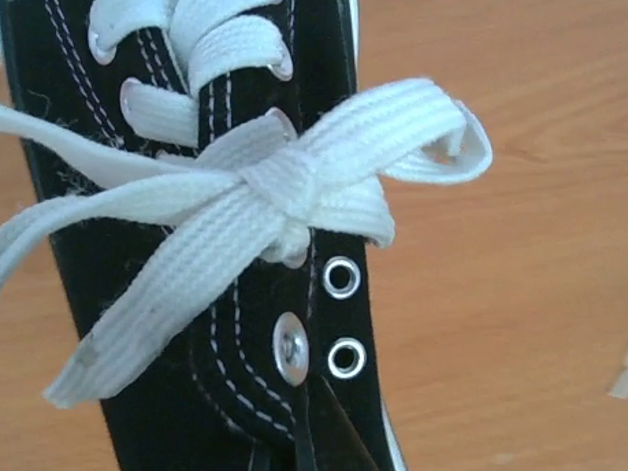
> How far back from the lens is the surface at (315, 395)? I need it in meters.
0.086 m
> Compute the depth of the surface at (517, 451) in camera coordinates. I need it in meters.
0.285 m
> Which is the more distant of the surface at (584, 241) and the surface at (207, 45)?
the surface at (584, 241)
> How far away does the surface at (248, 260) sit from the point where this was shot? I need it in meters.
0.078 m
